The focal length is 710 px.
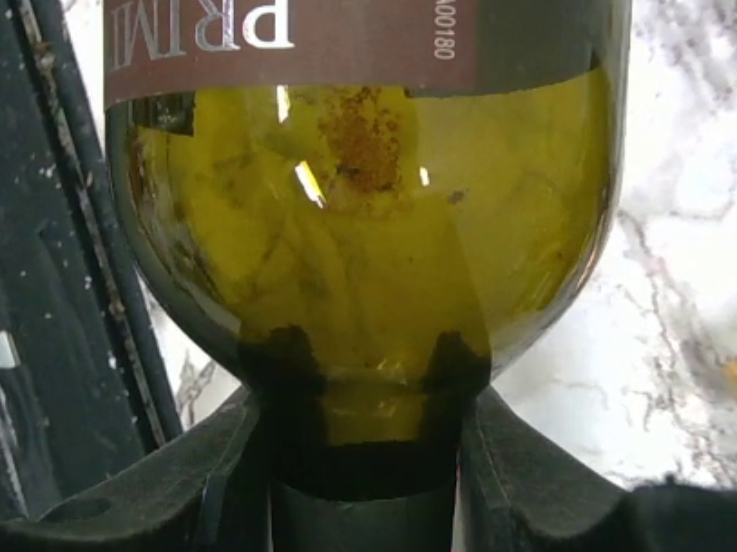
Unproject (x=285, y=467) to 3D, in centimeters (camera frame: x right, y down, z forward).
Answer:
(-1.3, 3.1, 11.5)

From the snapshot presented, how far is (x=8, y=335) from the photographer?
32.0 centimetres

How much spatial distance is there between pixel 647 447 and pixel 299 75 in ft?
0.759

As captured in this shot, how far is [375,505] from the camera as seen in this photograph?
108 millimetres

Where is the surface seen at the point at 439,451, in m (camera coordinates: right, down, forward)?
(0.011, 0.027, 0.110)

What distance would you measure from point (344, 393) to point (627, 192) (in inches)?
7.60

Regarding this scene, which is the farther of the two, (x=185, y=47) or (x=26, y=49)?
(x=26, y=49)

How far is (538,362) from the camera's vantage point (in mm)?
267

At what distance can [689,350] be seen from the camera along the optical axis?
0.254m

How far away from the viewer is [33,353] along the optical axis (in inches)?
12.50

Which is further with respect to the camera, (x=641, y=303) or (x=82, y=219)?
(x=82, y=219)

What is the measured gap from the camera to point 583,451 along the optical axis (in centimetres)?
26.3

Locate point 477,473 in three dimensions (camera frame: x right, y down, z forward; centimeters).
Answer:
(1.4, 2.5, 9.0)

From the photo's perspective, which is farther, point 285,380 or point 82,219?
point 82,219

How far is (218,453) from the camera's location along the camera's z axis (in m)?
0.095

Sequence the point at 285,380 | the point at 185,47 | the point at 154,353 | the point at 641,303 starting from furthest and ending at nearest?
the point at 154,353
the point at 641,303
the point at 285,380
the point at 185,47

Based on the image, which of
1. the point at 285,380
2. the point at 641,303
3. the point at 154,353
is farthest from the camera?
the point at 154,353

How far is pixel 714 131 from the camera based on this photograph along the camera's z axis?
25.2cm

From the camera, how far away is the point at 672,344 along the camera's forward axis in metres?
0.255

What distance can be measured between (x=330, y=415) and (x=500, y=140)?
0.158 ft

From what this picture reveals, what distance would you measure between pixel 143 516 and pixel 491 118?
57 millimetres

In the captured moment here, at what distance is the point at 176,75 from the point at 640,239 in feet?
0.713

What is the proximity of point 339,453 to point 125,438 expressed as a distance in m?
0.227
